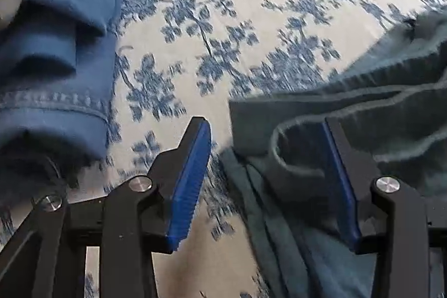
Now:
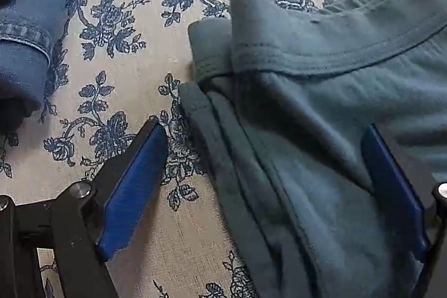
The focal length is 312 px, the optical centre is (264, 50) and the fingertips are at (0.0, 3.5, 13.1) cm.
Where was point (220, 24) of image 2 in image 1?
[252, 105]
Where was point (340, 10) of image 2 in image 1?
[344, 89]
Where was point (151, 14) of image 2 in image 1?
[187, 83]
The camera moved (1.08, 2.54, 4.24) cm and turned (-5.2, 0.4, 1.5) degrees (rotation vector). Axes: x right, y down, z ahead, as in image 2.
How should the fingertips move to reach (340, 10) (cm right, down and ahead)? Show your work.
Same point in image 1: (344, 89)
Lens distortion: small
Corrected for the turn = (344, 89) rotated by (5.2, -0.4, -1.5) degrees = (342, 58)
Parallax in y = 58 - 10 = 48 px
Pixels from centre = 58 - 50 = 8 px
Depth = (focal length * move down - pixels from centre * move ahead) / parallax = (312 * 2.54 - 8 * 4.24) / 48 = (792.48 - 33.92) / 48 = 758.56 / 48 = 15.8 cm
Right of the camera: about 4.0 cm
Down from the camera: about -2.1 cm
From the fingertips = (right, down, depth) - fingertips = (4.0, -2.1, 15.8) - (0.0, 3.5, 13.1) = (4.0, -5.6, 2.7) cm
Would closing now pinch that exact spot? no
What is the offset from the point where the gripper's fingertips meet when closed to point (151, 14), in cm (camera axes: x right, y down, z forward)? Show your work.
Same point in image 1: (187, 83)
Lens distortion: small
Corrected for the turn = (187, 83) rotated by (5.2, -0.4, -1.5) degrees = (186, 57)
Parallax in y = 57 - 14 = 43 px
Pixels from centre = 57 - 50 = 7 px
Depth = (focal length * move down - pixels from centre * move ahead) / parallax = (312 * 2.54 - 7 * 4.24) / 43 = (792.48 - 29.68) / 43 = 762.8 / 43 = 17.7 cm
Right of the camera: about -6.8 cm
Down from the camera: about -2.1 cm
From the fingertips = (right, down, depth) - fingertips = (-6.8, -2.1, 17.7) - (0.0, 3.5, 13.1) = (-6.8, -5.6, 4.6) cm
Would closing now pinch that exact spot? no
